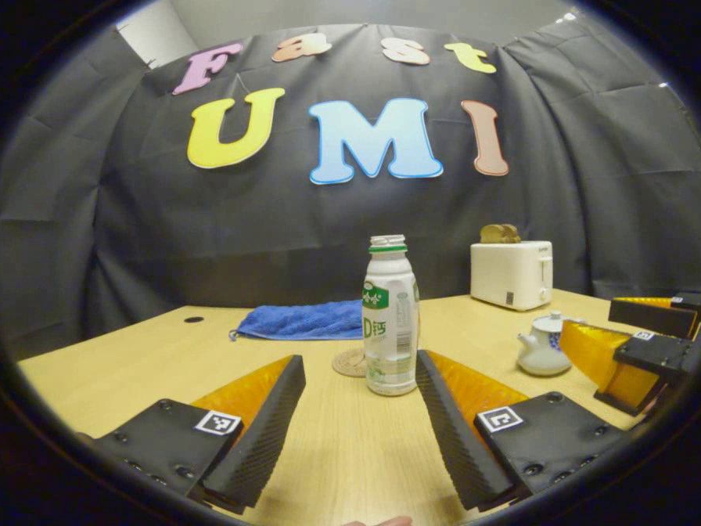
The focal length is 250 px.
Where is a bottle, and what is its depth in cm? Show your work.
Position in the image: (390, 296)
Edges: (362, 315), (418, 315)
Apparent size = 418 − 362 = 56 px
Real size ≈ 5.8 cm
Depth = focal length × real size / apparent size = 250 × 5.8 / 56 = 25.9 cm
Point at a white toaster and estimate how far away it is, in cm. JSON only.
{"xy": [512, 266], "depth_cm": 50.4}
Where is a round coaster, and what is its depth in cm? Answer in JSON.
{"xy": [348, 362], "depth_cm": 35.4}
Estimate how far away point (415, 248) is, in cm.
68.8
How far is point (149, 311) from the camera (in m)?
0.669
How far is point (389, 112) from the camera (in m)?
0.657
